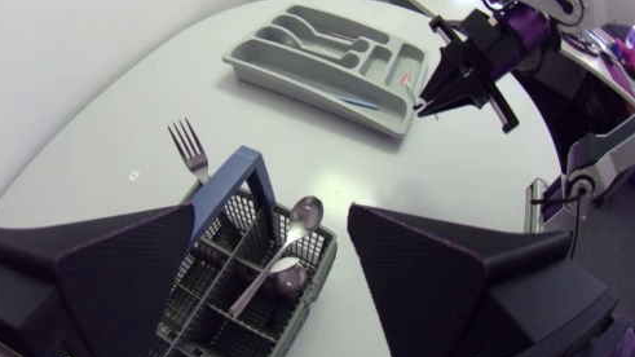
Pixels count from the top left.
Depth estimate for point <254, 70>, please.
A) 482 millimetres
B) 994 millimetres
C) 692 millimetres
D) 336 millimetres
A) 482 millimetres
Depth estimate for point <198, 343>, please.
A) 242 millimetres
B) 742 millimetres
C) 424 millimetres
A) 242 millimetres
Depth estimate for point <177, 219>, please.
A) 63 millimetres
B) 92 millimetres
B) 92 millimetres
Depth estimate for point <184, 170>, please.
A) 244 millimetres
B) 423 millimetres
B) 423 millimetres
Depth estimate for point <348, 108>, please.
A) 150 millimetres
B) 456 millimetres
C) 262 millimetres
B) 456 millimetres
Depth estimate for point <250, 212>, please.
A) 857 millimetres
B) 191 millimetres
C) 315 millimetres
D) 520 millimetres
C) 315 millimetres
